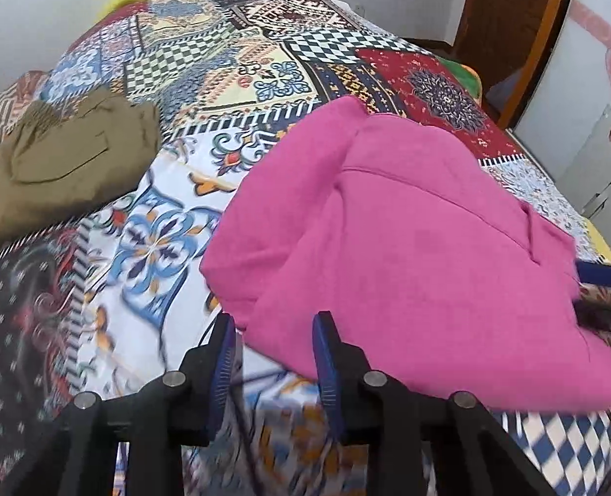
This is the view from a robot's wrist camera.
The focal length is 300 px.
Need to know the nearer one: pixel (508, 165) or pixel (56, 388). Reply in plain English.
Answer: Measured from the camera, the closer of pixel (508, 165) and pixel (56, 388) is pixel (56, 388).
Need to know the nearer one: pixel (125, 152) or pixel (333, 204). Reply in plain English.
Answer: Measured from the camera, the closer of pixel (125, 152) and pixel (333, 204) is pixel (333, 204).
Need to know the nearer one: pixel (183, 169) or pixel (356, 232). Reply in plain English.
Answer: Measured from the camera, the closer of pixel (183, 169) and pixel (356, 232) is pixel (356, 232).
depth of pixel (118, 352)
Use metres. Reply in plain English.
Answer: From the lens, pixel (118, 352) is about 0.133 m away.
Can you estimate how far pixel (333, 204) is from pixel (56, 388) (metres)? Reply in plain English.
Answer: Taking depth into account, pixel (56, 388) and pixel (333, 204) are 0.213 m apart.
